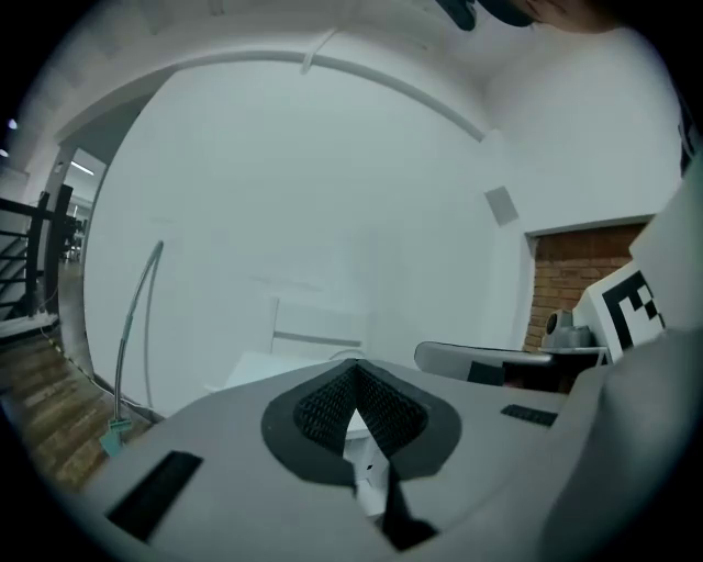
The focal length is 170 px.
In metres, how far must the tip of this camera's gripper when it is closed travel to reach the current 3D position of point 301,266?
0.479

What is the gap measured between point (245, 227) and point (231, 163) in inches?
10.85

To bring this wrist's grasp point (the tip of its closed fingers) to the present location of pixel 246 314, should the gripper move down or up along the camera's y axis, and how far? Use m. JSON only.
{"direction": "down", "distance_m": 0.064}

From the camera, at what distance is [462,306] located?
73.3cm

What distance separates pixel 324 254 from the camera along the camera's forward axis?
560 mm

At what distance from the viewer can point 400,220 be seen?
628mm

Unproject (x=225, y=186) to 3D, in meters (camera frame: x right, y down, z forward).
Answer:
(-0.453, -0.337, 0.459)

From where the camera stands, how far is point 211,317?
18.43 inches

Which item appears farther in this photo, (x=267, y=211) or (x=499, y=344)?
(x=499, y=344)

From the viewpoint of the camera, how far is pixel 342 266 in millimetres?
577

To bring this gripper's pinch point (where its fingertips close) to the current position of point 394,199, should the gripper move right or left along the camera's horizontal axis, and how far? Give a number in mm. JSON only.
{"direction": "right", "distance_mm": 163}

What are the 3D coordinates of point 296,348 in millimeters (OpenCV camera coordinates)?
(-189, 231, 516)

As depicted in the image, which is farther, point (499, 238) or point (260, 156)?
point (499, 238)

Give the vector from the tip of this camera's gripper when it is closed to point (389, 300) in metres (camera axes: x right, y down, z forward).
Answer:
(0.134, 0.025, 0.517)

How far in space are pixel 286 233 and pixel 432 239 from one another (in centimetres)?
58.9

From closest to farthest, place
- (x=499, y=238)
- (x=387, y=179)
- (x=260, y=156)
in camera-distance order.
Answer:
(x=260, y=156)
(x=387, y=179)
(x=499, y=238)

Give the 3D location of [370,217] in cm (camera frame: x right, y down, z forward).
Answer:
(6.8, -23.3, 59.6)

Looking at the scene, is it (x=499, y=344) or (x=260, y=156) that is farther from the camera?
(x=499, y=344)

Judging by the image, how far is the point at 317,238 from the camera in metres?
0.553

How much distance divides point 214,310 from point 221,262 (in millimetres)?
166

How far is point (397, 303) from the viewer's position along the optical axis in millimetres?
635

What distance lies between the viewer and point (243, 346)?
1.633 feet

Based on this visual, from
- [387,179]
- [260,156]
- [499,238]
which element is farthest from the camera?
[499,238]

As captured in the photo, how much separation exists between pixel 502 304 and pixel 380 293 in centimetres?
73.7

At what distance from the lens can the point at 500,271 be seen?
2.524 ft

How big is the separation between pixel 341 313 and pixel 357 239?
0.882 ft

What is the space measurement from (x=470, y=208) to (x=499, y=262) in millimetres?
368
